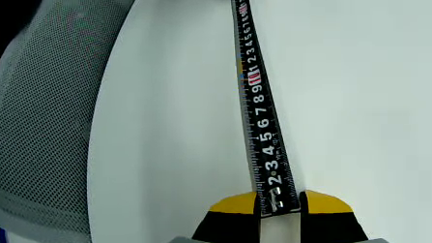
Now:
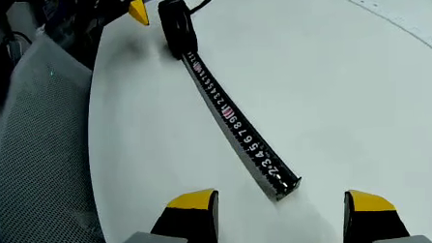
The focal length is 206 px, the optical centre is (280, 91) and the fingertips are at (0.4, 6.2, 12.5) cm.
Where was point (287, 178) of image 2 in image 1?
[287, 198]
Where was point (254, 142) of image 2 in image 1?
[268, 131]
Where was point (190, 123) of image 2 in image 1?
[211, 74]
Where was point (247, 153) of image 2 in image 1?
[255, 139]
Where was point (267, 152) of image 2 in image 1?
[278, 151]
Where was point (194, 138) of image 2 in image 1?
[208, 94]
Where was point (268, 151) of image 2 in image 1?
[280, 151]
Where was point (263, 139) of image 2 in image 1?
[280, 132]
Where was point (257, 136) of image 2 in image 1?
[275, 125]
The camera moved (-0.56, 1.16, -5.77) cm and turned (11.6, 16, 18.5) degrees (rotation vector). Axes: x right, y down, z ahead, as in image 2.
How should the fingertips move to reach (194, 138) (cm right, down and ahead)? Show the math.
In image 1: (208, 94)
Lens distortion: too large to triangulate
Depth ≈ 19.9 cm
Right of the camera ≈ -9.0 cm
Down from the camera ≈ 5.0 cm
Offset = (right, down, depth) - fingertips = (-9.0, 5.0, 19.9) - (0.4, 6.2, 12.5) = (-9.4, -1.2, 7.4) cm
Between the fingers? no
